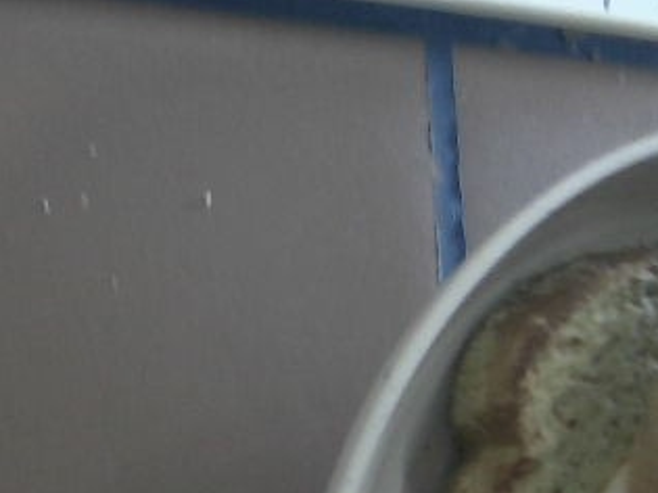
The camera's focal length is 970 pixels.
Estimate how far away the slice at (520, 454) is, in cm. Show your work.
Actual span ~ 2.7 cm
Edge pixels: (455, 429), (602, 485)
Apparent span = sqrt((602 - 455)**2 + (485 - 429)**2) = 157 px
Depth = focal length * actual span / apparent span = 970 * 2.7 / 157 = 16.7 cm
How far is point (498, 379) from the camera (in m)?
0.178
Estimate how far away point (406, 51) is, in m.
0.297
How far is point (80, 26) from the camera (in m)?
0.260
